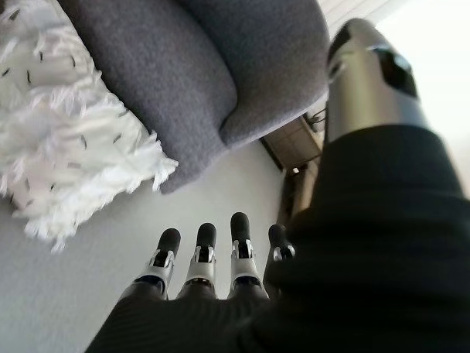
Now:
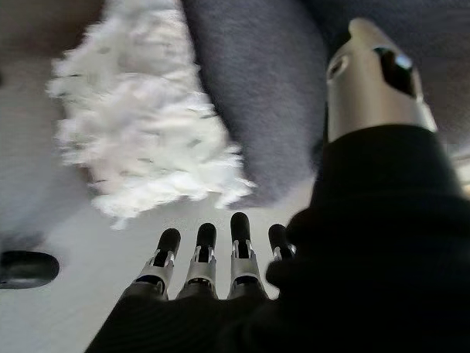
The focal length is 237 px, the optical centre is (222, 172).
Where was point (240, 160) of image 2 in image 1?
[160, 145]
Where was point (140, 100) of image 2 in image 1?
[56, 110]
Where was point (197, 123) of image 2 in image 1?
[115, 121]
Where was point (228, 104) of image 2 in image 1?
[138, 100]
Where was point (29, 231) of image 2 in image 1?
out of view
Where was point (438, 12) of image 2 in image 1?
[285, 4]
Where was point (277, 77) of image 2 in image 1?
[175, 72]
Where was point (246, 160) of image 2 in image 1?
[167, 144]
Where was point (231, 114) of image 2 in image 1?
[142, 109]
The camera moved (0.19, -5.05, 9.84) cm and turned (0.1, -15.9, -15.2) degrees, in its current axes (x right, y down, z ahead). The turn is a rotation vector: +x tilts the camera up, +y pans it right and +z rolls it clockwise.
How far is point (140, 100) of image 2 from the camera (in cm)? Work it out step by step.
In image 1: (56, 110)
Lens distortion: small
With the camera's turn undone = (56, 110) rotated by (-0.1, 15.9, 15.2) degrees = (157, 90)
Parallax in x = 157 - 140 = 17 px
Pixels from centre = 157 - 222 = -65 px
Depth = (focal length * move right - pixels from centre * move ahead) / parallax = (237 * 0.19 - (-65) * 9.84) / 17 = (45.03 - (-639.6)) / 17 = 684.63 / 17 = 40.3 cm
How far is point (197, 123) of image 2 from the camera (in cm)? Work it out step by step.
In image 1: (115, 121)
Lens distortion: small
With the camera's turn undone = (115, 121) rotated by (-0.1, 15.9, 15.2) degrees = (202, 109)
Parallax in y = 109 - 123 = -14 px
Pixels from centre = 109 - 172 = -63 px
Depth = (focal length * move down - pixels from centre * move ahead) / parallax = (237 * (-5.05) - (-63) * 9.84) / (-14) = (-1196.85 - (-619.92)) / (-14) = -576.93 / (-14) = 41.2 cm
